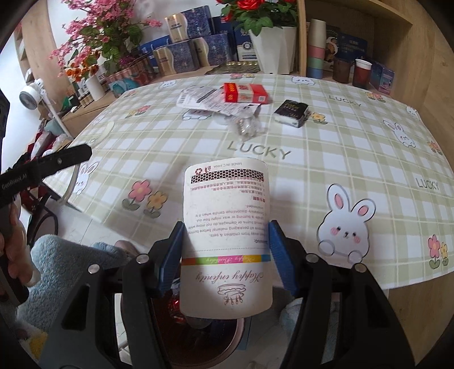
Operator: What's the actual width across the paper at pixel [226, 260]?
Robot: The real width of the paper at pixel [226, 260] is roughly 2.1 inches.
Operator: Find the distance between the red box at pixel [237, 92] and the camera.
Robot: As far as I can tell, the red box at pixel [237, 92] is 12.4 inches from the camera.
